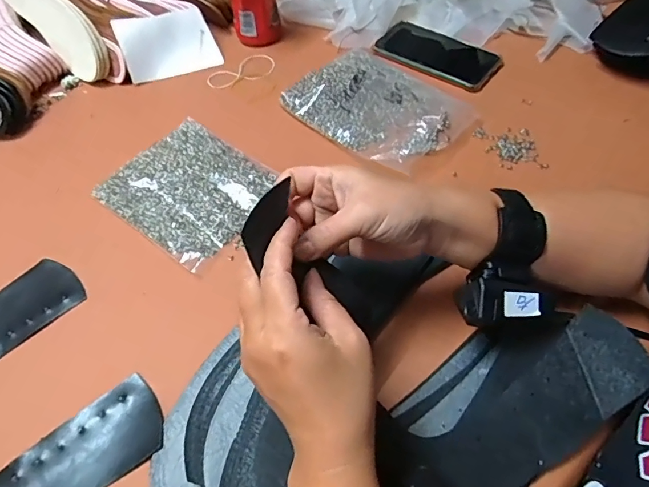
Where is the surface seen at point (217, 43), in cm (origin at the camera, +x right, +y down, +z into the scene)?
(-15.2, -28.3, 64.0)

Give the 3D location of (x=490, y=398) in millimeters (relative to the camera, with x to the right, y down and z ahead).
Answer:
(121, 113, 330)

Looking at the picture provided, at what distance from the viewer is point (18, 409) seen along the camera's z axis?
1.991 ft

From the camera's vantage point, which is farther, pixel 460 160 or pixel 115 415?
pixel 460 160

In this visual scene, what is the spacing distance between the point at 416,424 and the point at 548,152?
1.429 feet

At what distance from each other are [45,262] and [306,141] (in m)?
0.31

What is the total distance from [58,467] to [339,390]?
0.25 metres

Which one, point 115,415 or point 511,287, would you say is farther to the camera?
point 115,415

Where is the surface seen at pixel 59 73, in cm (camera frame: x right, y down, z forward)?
(-36.0, -23.1, 61.3)

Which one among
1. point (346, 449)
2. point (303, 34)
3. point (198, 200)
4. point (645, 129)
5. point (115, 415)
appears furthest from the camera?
point (303, 34)

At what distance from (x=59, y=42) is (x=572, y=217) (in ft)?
2.18

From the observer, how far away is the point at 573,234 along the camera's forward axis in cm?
36.4

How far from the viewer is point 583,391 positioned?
335mm

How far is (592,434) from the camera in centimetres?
32.7

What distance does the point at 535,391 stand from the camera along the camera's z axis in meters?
0.33

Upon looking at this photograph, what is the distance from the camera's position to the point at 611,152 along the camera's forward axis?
1.867 ft

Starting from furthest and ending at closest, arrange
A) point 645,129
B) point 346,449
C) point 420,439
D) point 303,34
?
point 303,34 > point 645,129 > point 420,439 > point 346,449

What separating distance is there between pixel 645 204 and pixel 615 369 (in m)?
0.13

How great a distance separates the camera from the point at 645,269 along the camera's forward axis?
1.129 feet

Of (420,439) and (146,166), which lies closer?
(420,439)

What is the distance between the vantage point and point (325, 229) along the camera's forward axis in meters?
0.30

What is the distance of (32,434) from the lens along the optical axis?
0.60 m

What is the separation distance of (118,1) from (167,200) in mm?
350
